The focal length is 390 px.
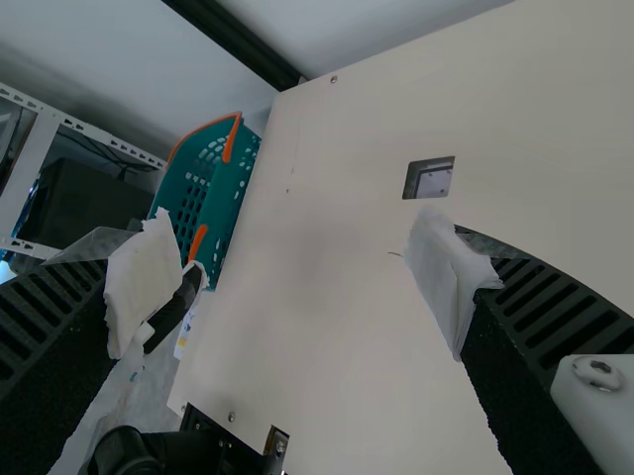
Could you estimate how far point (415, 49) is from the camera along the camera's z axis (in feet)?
1.786

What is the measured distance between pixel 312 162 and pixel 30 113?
902mm

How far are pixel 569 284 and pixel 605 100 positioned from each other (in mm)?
373

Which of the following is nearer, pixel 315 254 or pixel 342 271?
pixel 342 271

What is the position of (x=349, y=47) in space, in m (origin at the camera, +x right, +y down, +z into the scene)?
(0.053, -0.324, 0.659)

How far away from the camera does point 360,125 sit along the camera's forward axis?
1.881ft

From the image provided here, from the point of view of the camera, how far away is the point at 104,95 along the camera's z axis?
1.034 metres

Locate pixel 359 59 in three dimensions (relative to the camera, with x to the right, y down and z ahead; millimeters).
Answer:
(73, -312, 683)

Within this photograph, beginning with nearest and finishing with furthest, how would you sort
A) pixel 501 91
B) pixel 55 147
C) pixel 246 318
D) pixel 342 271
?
1. pixel 501 91
2. pixel 342 271
3. pixel 246 318
4. pixel 55 147

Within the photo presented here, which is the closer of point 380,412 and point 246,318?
point 380,412

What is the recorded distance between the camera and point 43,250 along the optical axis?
104.7 centimetres

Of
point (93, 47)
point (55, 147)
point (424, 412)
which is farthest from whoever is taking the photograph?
point (55, 147)

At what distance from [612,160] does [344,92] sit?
0.397 m

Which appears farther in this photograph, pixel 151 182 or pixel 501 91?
pixel 151 182

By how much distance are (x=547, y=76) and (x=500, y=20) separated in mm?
115

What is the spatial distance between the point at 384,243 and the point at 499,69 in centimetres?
23.7

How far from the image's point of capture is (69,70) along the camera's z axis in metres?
0.951

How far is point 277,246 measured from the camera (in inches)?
24.32

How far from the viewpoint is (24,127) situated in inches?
40.84

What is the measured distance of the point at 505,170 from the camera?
39.6 cm

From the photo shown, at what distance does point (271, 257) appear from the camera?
2.031ft

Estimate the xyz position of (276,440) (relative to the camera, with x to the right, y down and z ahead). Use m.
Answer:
(-0.052, 0.259, 0.491)

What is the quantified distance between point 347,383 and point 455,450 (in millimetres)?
137
